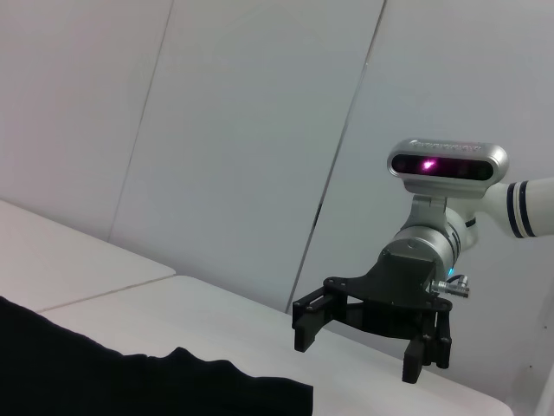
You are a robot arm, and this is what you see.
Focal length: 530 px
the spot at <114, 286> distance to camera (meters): 0.761
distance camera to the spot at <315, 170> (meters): 0.884
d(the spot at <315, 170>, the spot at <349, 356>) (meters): 0.305
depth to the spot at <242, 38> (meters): 0.912
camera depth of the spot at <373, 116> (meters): 0.853
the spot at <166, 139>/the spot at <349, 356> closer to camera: spot at <349, 356>
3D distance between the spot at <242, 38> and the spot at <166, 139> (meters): 0.223
